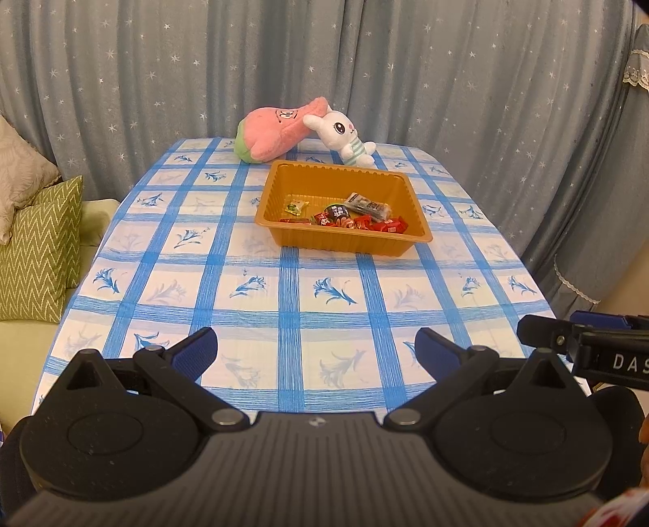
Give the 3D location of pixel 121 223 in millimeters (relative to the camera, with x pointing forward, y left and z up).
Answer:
(494, 375, 63)

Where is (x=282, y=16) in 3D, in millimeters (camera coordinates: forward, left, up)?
(685, 102, 713)

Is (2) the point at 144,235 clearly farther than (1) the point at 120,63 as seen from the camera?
No

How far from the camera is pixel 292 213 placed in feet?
1.81

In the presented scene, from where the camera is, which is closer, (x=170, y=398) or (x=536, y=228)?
(x=170, y=398)

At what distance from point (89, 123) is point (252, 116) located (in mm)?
683

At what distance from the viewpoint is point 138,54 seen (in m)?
0.65

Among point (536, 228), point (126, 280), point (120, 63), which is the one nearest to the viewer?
point (126, 280)

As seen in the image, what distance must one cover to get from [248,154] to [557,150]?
1.19 meters

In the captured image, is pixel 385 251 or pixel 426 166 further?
pixel 426 166

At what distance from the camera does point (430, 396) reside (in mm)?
67

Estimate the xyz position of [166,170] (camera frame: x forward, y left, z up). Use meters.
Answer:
(0.655, 0.367, 0.209)

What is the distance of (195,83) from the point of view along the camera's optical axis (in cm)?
74.5

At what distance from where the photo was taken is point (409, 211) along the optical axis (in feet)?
1.69

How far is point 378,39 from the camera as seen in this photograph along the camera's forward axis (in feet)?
2.30

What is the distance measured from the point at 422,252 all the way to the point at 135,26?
1000 millimetres

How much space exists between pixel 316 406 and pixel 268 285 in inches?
7.41

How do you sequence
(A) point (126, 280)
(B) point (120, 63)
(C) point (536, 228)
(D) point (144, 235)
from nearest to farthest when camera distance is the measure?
(A) point (126, 280) < (D) point (144, 235) < (B) point (120, 63) < (C) point (536, 228)

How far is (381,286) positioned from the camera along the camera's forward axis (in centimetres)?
44.1

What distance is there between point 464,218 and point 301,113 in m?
0.44

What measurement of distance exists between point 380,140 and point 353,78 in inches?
8.48

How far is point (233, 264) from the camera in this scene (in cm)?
44.9

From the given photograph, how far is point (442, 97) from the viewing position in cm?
84.6
